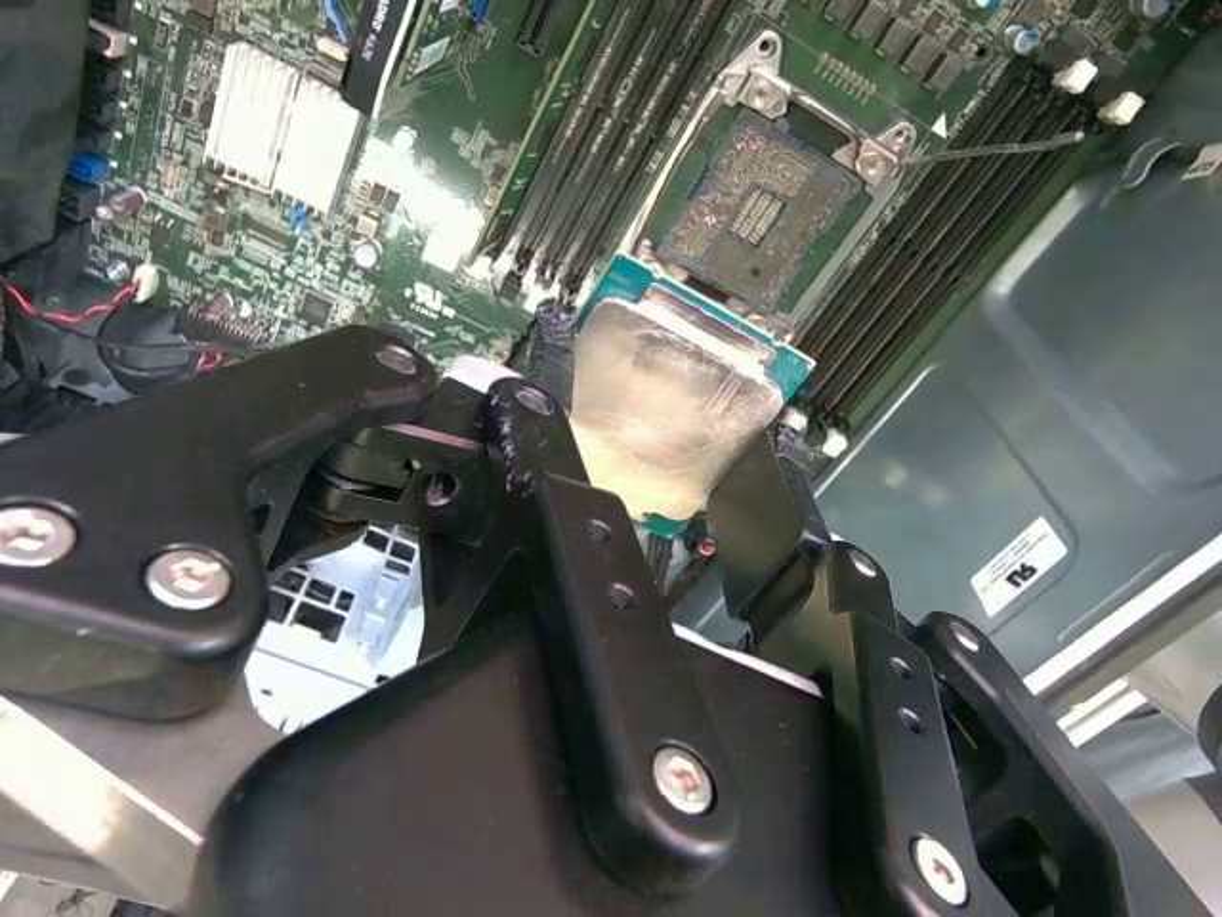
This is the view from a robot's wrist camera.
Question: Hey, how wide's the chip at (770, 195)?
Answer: The breadth of the chip at (770, 195) is about 47 mm.

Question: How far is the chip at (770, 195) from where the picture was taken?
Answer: The distance between the lens and the chip at (770, 195) is 267 mm.

